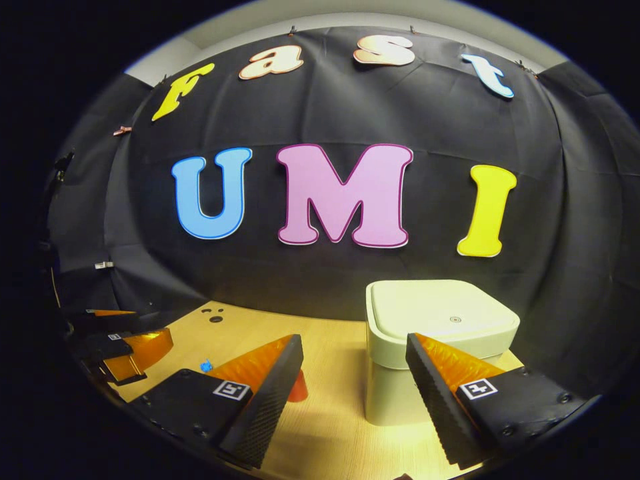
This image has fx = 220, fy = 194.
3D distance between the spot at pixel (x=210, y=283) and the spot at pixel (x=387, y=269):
65.4 cm
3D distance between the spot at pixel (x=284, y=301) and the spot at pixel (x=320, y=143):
57.6 cm
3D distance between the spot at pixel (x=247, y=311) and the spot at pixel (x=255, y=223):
41.9 cm
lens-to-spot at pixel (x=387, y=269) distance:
57.0 cm
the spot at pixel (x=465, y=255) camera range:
49.9 cm
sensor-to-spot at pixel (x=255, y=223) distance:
60.4 cm
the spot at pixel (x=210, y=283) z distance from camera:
74.6 cm
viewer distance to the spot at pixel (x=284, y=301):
71.2 cm
